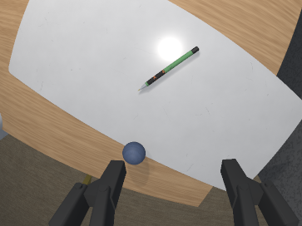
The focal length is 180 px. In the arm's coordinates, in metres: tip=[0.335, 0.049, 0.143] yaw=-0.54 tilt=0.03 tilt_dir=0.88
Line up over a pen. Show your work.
Pen: at (170, 67)
Spot straight below the gripper: (171, 88)
Error right in the image ≈ -0.002 m
Error up in the image ≈ 0.037 m
Image right, in the arm's axes = (cos(yaw), sin(yaw)) = (cos(-0.54), sin(-0.54)) = (0.858, -0.514)
Image up, in the arm's axes = (-sin(yaw), cos(yaw)) = (0.514, 0.858)
Move = error right * image right + error up * image up = -0.002 * (0.858, -0.514) + 0.037 * (0.514, 0.858) = (0.017, 0.033) m
Target = tip + move = (0.335, 0.049) + (0.017, 0.033) = (0.352, 0.082) m
Length of the move = sqrt(0.017^2 + 0.033^2) = 0.037 m
Lined up already (within 0.02 m)? 0.037 >= 0.02, so no
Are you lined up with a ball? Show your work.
Ball: at (134, 153)
Spot straight below the gripper: (171, 88)
Error right in the image ≈ -0.065 m
Error up in the image ≈ -0.101 m
Image right, in the arm's axes = (cos(yaw), sin(yaw)) = (cos(-0.54), sin(-0.54)) = (0.858, -0.514)
Image up, in the arm's axes = (-sin(yaw), cos(yaw)) = (0.514, 0.858)
Move = error right * image right + error up * image up = -0.065 * (0.858, -0.514) + (-0.101) * (0.514, 0.858) = (-0.108, -0.053) m
Target = tip + move = (0.335, 0.049) + (-0.108, -0.053) = (0.227, -0.004) m
Length of the move = sqrt((-0.108)^2 + (-0.053)^2) = 0.120 m
Lined up (within 0.02 m)? 0.120 >= 0.02, so no
